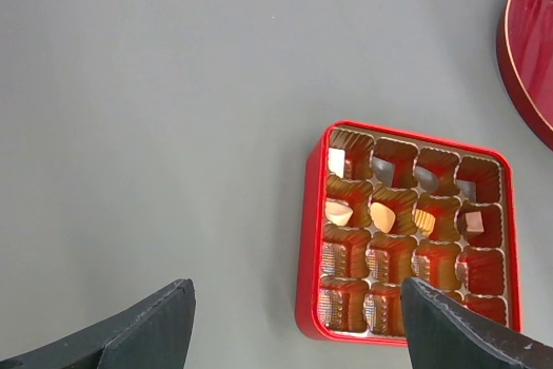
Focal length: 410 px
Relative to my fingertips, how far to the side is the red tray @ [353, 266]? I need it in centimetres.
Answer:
right by 5.1 centimetres
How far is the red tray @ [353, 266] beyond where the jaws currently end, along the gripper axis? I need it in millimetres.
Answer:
roughly 136 millimetres
